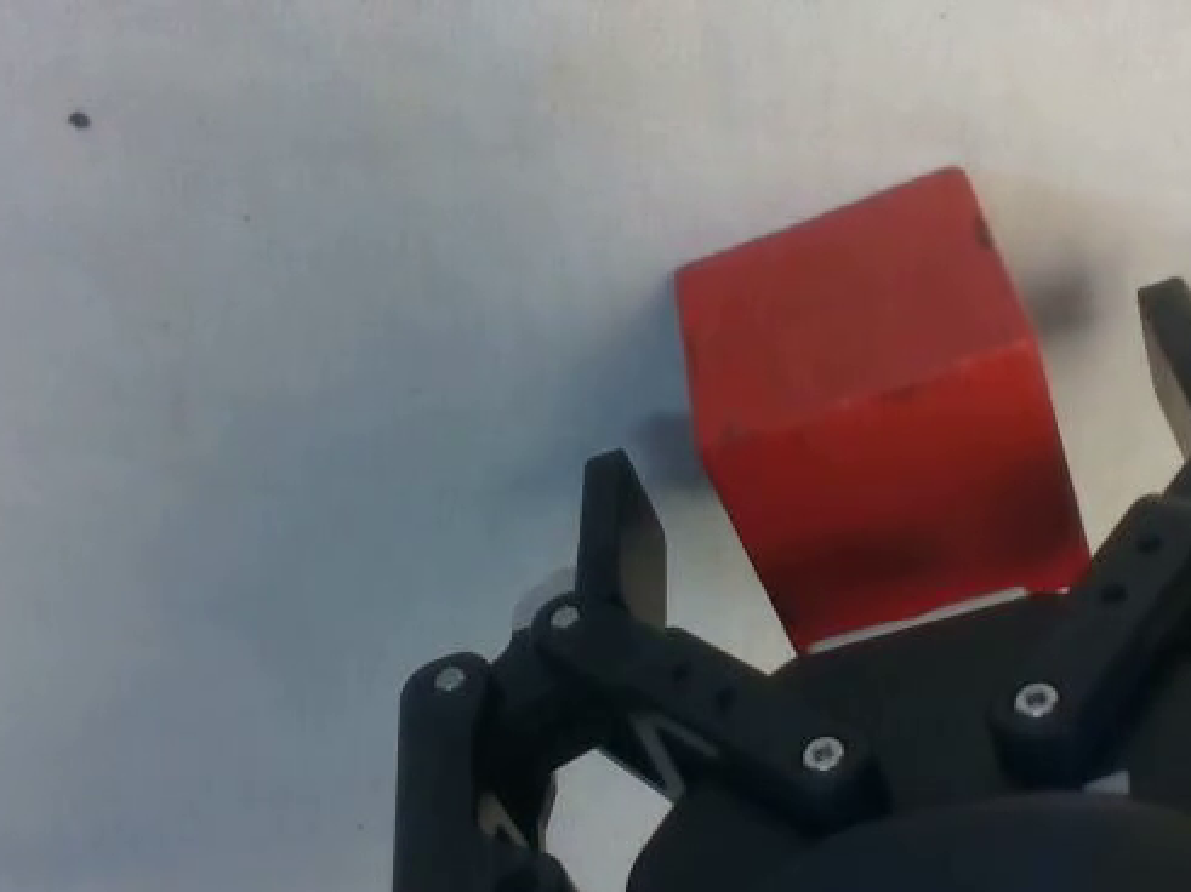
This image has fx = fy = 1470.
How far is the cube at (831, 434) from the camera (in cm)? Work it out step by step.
Physical size ≈ 4.8 cm
Edge pixels: (710, 475), (1041, 365)
Size in pixels = √((1041 − 710)² + (475 − 365)²) = 349 px
Distance = focal length × physical size ÷ size in pixels = 1470 × 4.8 ÷ 349 = 20.2 cm
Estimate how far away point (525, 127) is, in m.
0.225
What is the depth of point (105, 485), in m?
0.264
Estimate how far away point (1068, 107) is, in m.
0.230
